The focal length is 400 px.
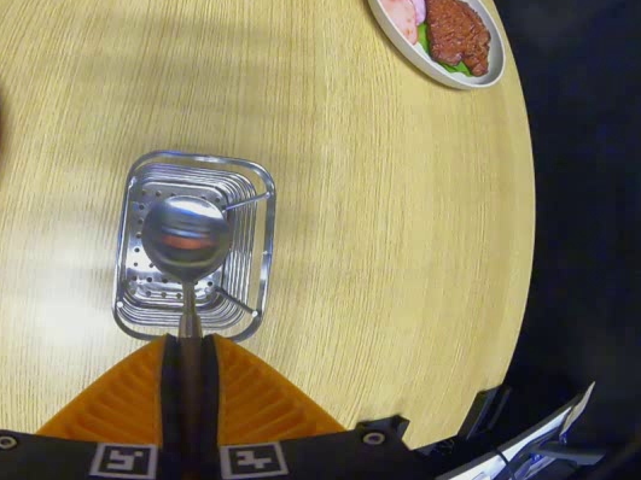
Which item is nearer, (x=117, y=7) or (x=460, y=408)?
(x=117, y=7)

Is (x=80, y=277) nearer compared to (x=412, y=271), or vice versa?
(x=80, y=277)

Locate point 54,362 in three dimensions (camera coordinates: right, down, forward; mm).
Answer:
(-176, 110, 224)

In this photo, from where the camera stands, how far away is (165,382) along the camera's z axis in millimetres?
106

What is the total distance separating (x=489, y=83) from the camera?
371 millimetres

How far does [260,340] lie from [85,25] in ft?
1.052

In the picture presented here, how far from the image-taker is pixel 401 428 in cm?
33.3

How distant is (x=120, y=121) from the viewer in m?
0.248

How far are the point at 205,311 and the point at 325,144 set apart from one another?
0.582 ft

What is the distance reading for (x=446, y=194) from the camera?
373mm

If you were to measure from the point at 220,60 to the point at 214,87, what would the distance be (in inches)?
1.15

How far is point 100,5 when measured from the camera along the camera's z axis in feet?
0.767

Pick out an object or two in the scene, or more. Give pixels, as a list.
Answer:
- spoon (188, 241)
- wire cutlery holder (256, 259)

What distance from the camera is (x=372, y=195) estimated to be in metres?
0.335

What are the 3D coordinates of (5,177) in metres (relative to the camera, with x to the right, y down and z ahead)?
(-0.217, -0.044, 0.209)

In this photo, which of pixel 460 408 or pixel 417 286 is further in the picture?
pixel 460 408

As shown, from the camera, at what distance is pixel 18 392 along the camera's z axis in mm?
209
